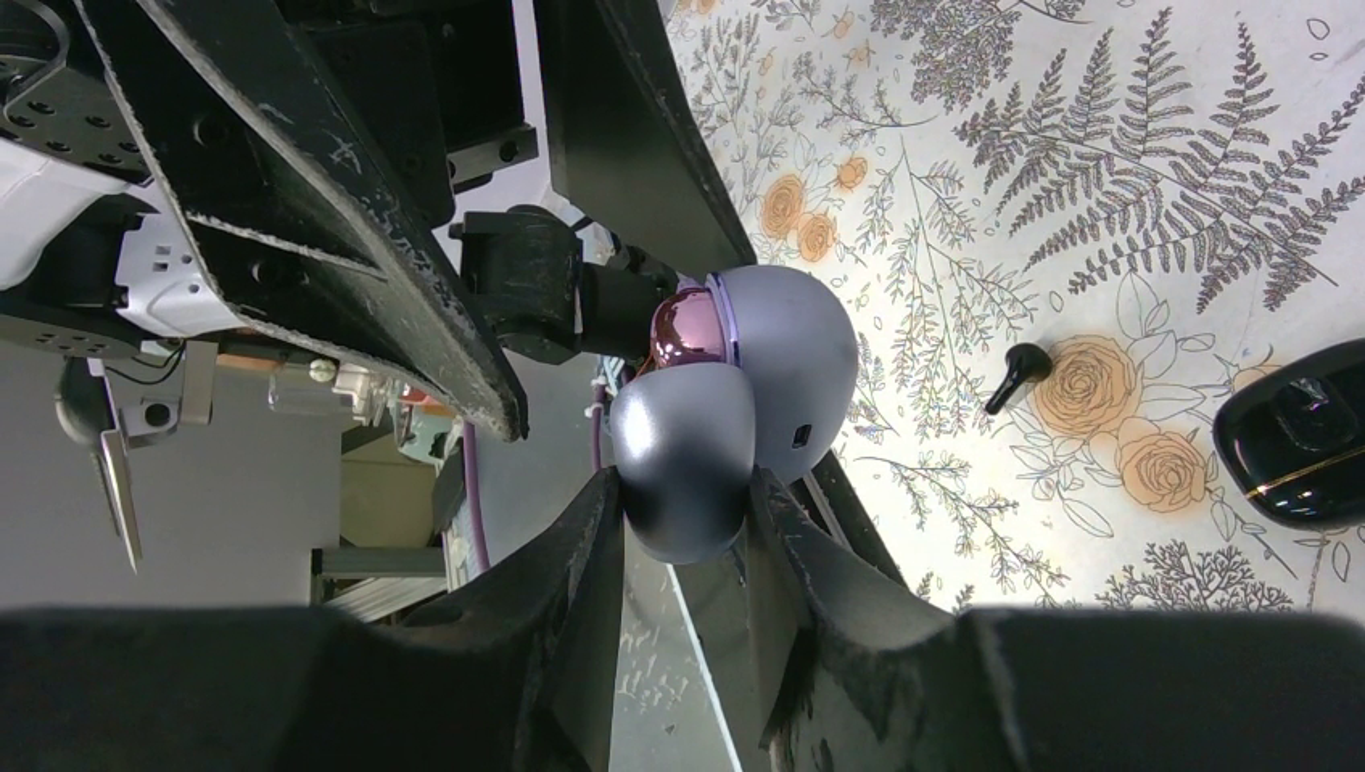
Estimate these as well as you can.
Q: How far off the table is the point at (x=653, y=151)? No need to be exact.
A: It's 19 cm up.
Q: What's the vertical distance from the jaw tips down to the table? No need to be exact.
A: The tips are 18 cm up.
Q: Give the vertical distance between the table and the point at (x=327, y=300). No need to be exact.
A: Its height is 25 cm.
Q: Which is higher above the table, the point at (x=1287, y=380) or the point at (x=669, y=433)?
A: It's the point at (x=669, y=433).
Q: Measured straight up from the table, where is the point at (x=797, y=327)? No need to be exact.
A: It's 18 cm up.
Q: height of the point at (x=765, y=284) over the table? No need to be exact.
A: Its height is 18 cm.
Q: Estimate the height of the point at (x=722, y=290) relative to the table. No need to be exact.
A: Its height is 19 cm.
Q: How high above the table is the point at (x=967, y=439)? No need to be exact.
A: It's 0 cm up.
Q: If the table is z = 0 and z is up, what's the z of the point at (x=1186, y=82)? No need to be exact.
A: Its height is 0 cm.
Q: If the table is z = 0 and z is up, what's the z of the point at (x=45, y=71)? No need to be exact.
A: Its height is 32 cm.
